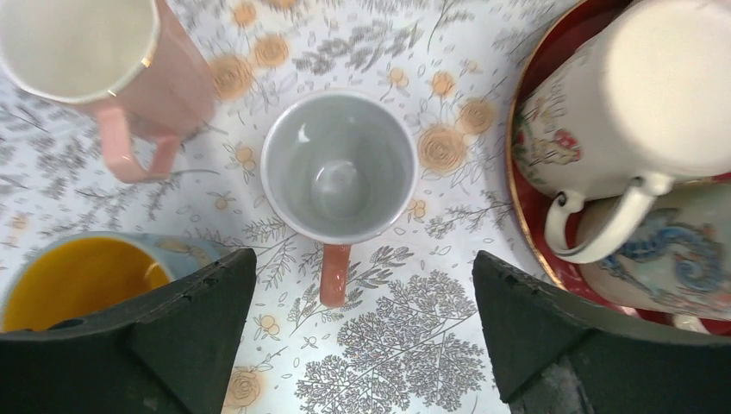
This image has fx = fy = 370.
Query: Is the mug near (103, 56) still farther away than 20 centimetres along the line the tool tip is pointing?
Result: No
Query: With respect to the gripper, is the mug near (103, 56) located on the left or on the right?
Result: I'd say left.
